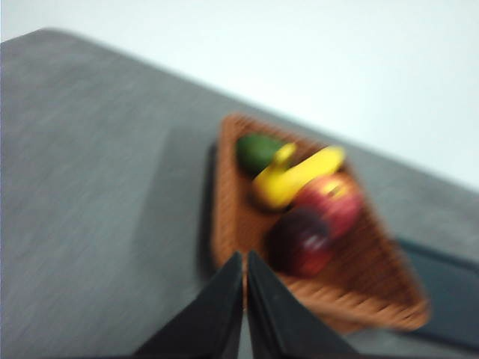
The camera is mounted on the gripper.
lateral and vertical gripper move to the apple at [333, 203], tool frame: Right: 9.1 centimetres; down: 7.6 centimetres.
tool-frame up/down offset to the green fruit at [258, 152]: Down: 4.7 centimetres.
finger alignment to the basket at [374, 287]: Right: 12.4 centimetres; down: 14.3 centimetres.
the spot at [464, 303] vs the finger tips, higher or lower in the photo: Lower.
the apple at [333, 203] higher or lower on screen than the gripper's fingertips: Higher.
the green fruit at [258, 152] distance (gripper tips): 31.6 centimetres.
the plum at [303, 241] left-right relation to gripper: Right.
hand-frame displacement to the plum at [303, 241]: Right: 5.0 centimetres; down: 8.3 centimetres; forward: 15.4 centimetres.
